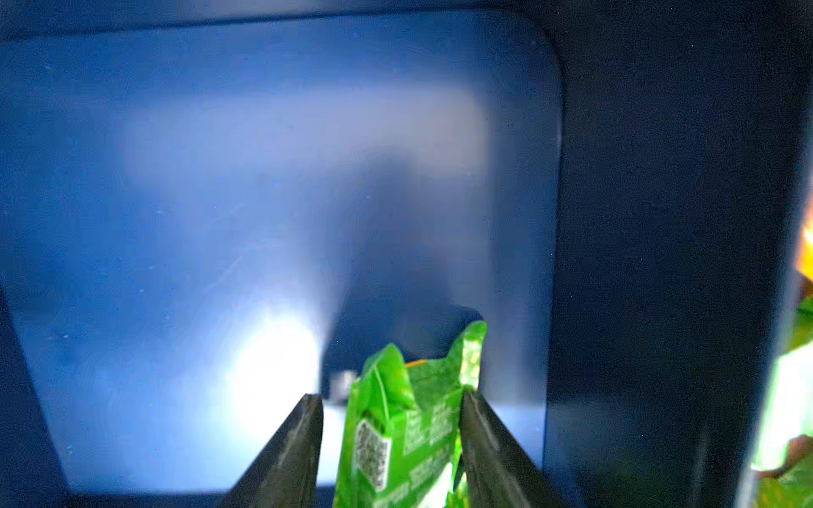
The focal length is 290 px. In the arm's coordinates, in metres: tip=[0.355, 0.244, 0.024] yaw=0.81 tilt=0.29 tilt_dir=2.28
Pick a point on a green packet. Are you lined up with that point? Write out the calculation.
Green packet: pixel (399, 459)
Where the gripper would land: (398, 413)
Error right in the image: about 0.000 m
Error up in the image: about 0.003 m
Image right, in the arm's axes = (cos(yaw), sin(yaw)) = (cos(0.81), sin(0.81)) = (0.689, 0.724)
Image up, in the arm's axes = (-sin(yaw), cos(yaw)) = (-0.724, 0.689)
Move = error right * image right + error up * image up = 0.000 * (0.689, 0.724) + 0.003 * (-0.724, 0.689) = (-0.002, 0.002) m
New position = tip + move = (0.355, 0.244) + (-0.002, 0.002) = (0.353, 0.246) m
Distance to move = sqrt((-0.002)^2 + 0.002^2) = 0.003 m
Lined up (within 0.02 m)? 0.003 < 0.02, so yes
